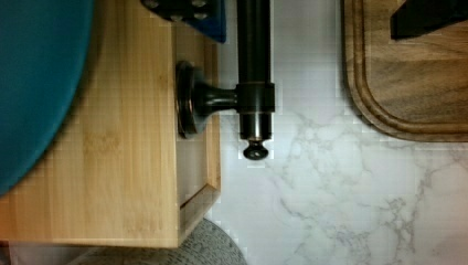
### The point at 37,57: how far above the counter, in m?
0.140

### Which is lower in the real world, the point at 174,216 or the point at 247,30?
point at 247,30

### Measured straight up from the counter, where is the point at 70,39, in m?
0.149

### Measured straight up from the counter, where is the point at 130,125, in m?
0.130

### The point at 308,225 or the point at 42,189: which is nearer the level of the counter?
point at 308,225

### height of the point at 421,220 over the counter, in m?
0.000

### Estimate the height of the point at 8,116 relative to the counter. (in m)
0.139

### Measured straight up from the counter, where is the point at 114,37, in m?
0.130

